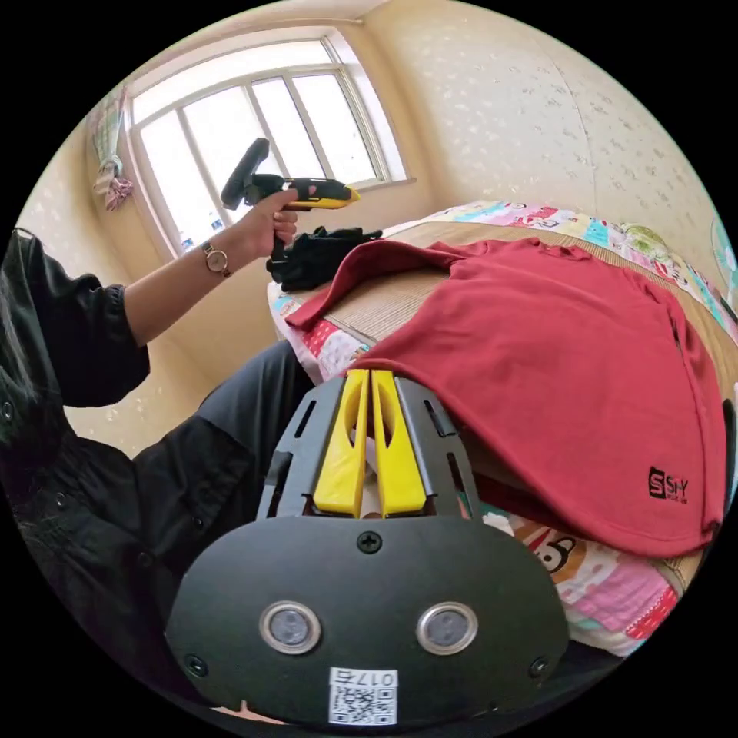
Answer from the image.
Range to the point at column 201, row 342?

About 116.3cm.

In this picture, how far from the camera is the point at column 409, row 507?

Maybe 6.1cm.

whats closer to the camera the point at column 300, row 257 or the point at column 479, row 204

I'd say the point at column 300, row 257.

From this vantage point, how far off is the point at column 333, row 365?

That's 34.0cm.

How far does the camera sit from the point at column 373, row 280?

It's 48.4cm away.

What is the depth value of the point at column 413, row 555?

Close to 4.2cm.

